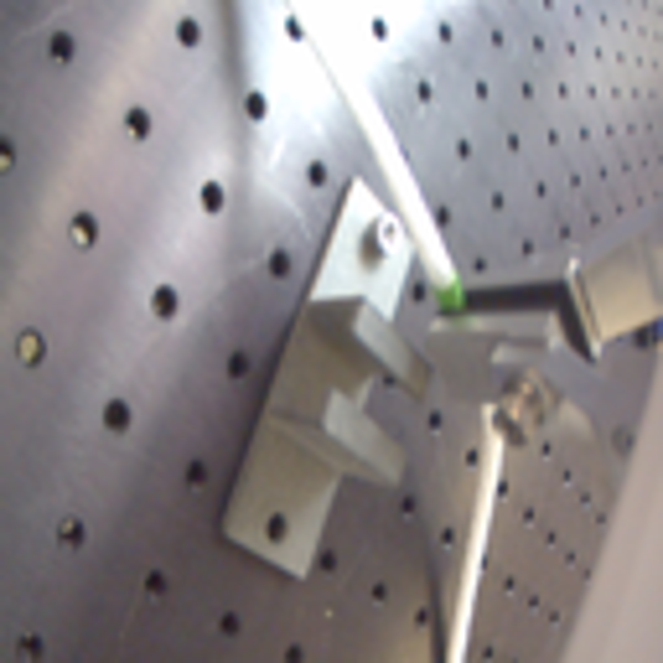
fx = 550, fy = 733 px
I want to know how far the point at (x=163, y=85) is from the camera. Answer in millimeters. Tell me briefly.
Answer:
Roughly 129 mm from the viewpoint.
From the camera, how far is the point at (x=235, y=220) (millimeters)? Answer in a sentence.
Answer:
I'd estimate 143 mm.
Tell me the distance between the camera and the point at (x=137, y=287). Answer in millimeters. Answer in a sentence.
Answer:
That's 127 mm.
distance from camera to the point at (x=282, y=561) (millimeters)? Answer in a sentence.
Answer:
The camera is 149 mm from the point at (x=282, y=561).
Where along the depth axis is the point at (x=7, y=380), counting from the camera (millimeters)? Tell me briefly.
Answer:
Looks like 108 mm.
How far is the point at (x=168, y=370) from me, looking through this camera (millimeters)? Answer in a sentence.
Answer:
Its depth is about 132 mm.
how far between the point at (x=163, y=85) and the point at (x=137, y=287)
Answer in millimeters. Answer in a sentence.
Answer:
It comes to 40 mm.
